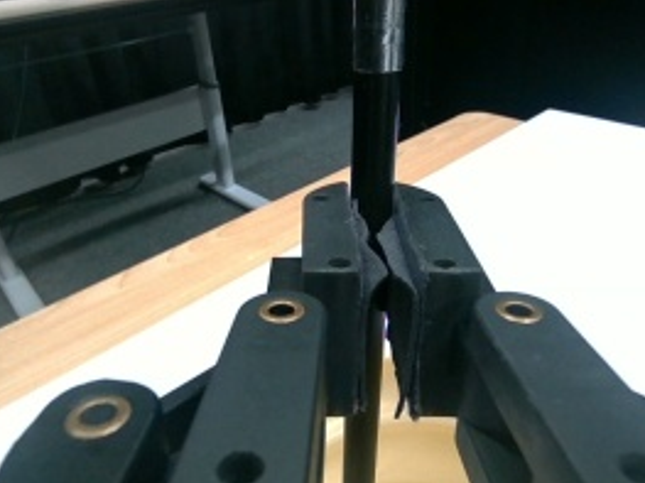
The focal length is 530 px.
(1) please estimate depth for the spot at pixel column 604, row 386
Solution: From where the picture was taken, the spot at pixel column 604, row 386 is about 61 millimetres away.
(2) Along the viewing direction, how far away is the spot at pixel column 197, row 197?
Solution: The spot at pixel column 197, row 197 appears at a camera distance of 1897 millimetres.
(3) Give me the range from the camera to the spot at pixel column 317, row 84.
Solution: The spot at pixel column 317, row 84 lies at roughly 2633 millimetres from the camera.
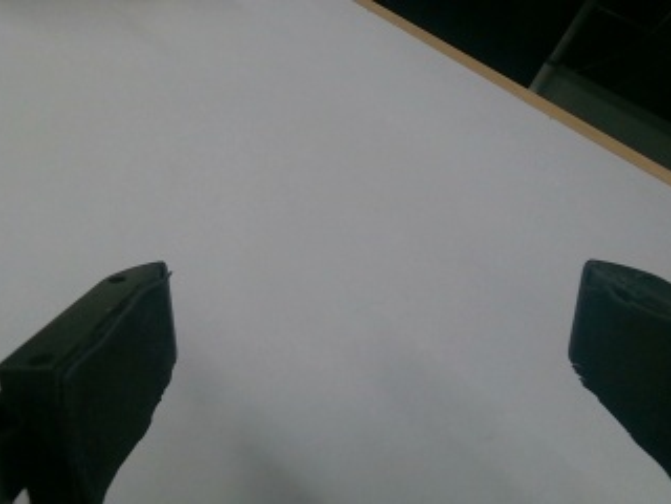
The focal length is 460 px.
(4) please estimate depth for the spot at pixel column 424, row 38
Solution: From where the picture was taken, the spot at pixel column 424, row 38 is about 487 millimetres away.
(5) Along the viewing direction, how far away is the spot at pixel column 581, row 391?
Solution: The spot at pixel column 581, row 391 appears at a camera distance of 186 millimetres.
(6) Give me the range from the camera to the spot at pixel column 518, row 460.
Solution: The spot at pixel column 518, row 460 lies at roughly 157 millimetres from the camera.
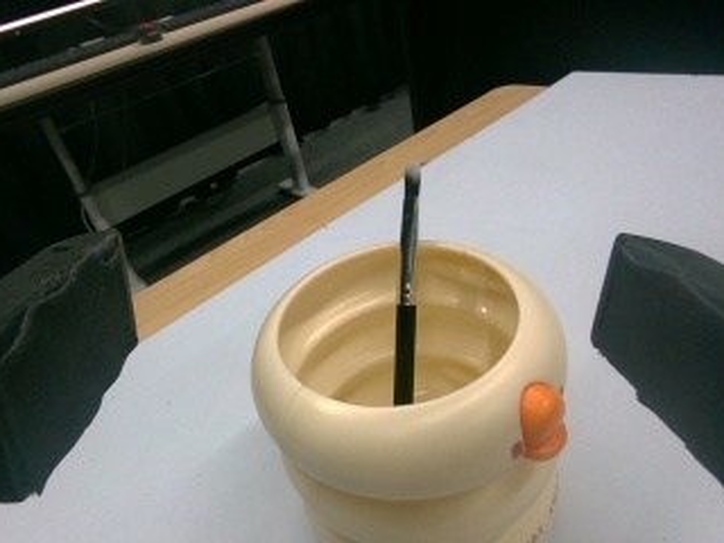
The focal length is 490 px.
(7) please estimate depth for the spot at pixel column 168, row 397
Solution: From where the picture was taken, the spot at pixel column 168, row 397 is about 287 millimetres away.
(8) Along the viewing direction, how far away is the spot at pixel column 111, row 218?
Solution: The spot at pixel column 111, row 218 appears at a camera distance of 1558 millimetres.
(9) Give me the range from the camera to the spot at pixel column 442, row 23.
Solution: The spot at pixel column 442, row 23 lies at roughly 1308 millimetres from the camera.
